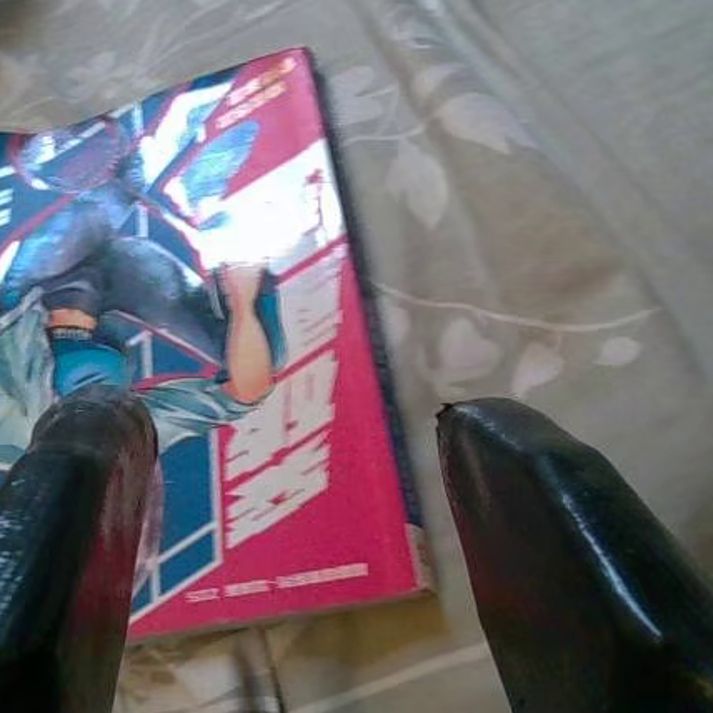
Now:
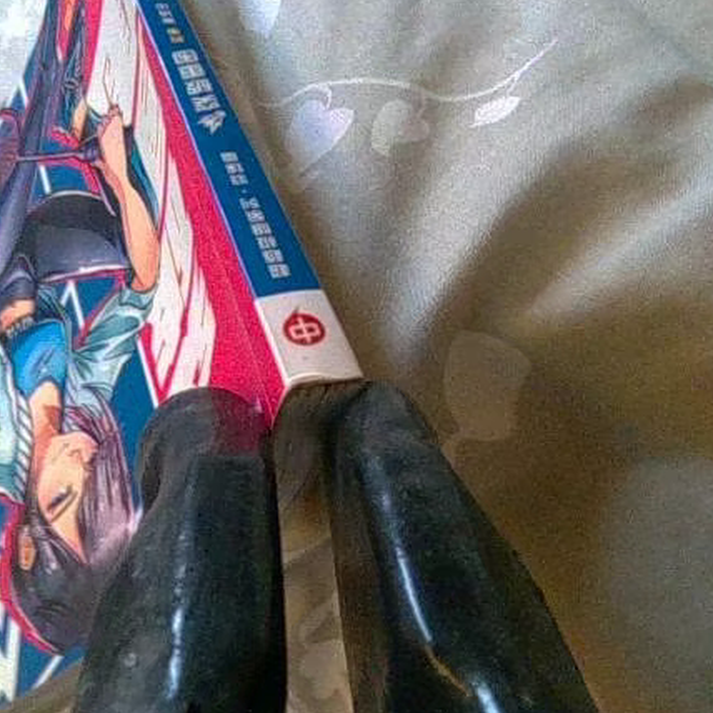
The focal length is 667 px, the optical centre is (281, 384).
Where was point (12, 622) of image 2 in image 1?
out of view
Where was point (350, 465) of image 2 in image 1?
on the gripper
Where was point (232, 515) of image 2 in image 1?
on the gripper
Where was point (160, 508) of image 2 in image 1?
on the gripper
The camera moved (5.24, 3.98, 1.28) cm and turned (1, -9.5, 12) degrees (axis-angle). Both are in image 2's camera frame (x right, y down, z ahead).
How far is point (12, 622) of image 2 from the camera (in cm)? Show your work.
In image 1: out of view, so can't triangulate
Depth by eye ≈ 16.4 cm
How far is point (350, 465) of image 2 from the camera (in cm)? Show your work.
In image 1: it moves with the camera, so can't triangulate
Depth by eye ≈ 7.5 cm
